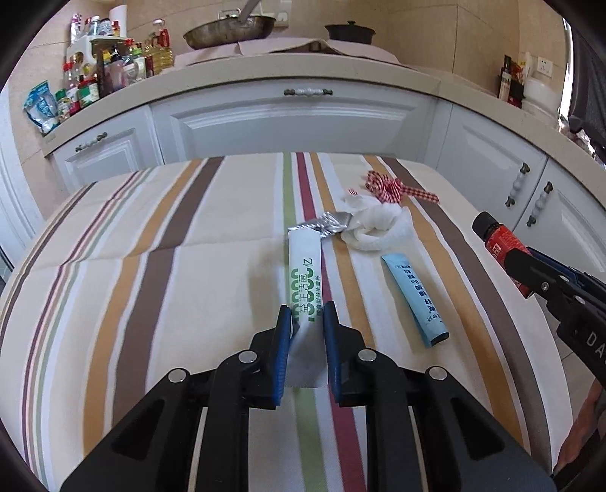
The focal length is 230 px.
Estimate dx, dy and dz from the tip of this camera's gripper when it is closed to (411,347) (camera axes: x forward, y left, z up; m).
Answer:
(0.002, -0.069, -0.026)

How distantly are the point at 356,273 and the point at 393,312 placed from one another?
0.139 feet

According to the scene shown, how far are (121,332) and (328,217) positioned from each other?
0.198 metres

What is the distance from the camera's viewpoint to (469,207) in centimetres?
26.2

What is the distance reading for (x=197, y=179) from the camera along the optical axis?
0.286 meters

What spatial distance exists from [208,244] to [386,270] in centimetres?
15.3

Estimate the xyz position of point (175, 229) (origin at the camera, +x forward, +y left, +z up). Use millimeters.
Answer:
(210, 134, 25)

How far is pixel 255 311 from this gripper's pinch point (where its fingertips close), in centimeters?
4.0

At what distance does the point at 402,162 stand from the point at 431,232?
0.188 m

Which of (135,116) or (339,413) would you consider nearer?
(339,413)

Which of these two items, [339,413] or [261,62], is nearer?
[339,413]

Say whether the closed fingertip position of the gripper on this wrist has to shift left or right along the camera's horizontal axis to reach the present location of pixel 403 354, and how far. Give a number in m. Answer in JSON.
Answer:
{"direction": "right", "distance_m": 0.062}

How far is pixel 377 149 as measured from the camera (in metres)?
0.627

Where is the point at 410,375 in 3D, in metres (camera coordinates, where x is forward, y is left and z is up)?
(0.070, -0.038, -0.044)

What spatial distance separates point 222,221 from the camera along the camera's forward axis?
219mm

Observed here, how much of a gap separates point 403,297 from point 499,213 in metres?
0.514

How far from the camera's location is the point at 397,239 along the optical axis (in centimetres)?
18.0

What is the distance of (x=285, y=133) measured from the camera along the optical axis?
53.7 centimetres

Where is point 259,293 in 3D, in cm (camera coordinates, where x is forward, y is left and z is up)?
(16.1, 3.3, -2.8)

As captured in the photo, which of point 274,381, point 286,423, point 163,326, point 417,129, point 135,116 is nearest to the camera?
point 274,381

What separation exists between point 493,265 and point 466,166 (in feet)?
1.600

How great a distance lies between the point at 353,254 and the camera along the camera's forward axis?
0.191 metres

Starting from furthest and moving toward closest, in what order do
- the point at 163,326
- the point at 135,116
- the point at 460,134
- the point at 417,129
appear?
1. the point at 417,129
2. the point at 460,134
3. the point at 135,116
4. the point at 163,326

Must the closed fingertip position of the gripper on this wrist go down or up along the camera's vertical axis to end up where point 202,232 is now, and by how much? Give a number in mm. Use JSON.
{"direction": "up", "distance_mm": 56}

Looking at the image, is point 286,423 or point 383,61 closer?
point 286,423

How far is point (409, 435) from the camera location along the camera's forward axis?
42 millimetres

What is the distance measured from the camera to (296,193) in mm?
256
